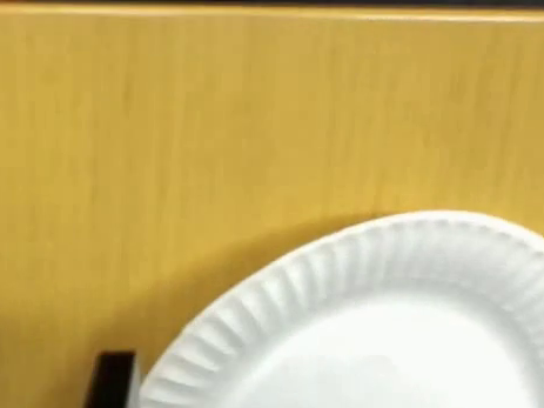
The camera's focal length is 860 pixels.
The spot at column 80, row 80: more than 20cm from the lens or not?
Yep

In three-dimensional space, how far apart are the spot at column 80, row 80 and the spot at column 454, row 202?
14.6cm

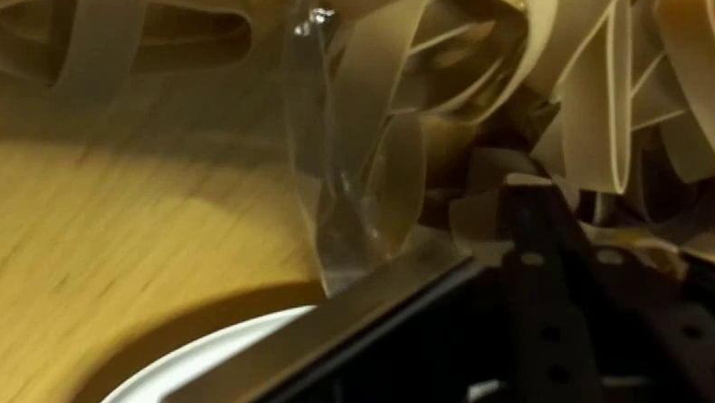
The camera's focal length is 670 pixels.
The spot at column 300, row 378: more than 16cm from the lens or not?
Nope

In three-dimensional space, how far apart are the spot at column 300, row 378 and the spot at column 312, row 343?
0.7cm

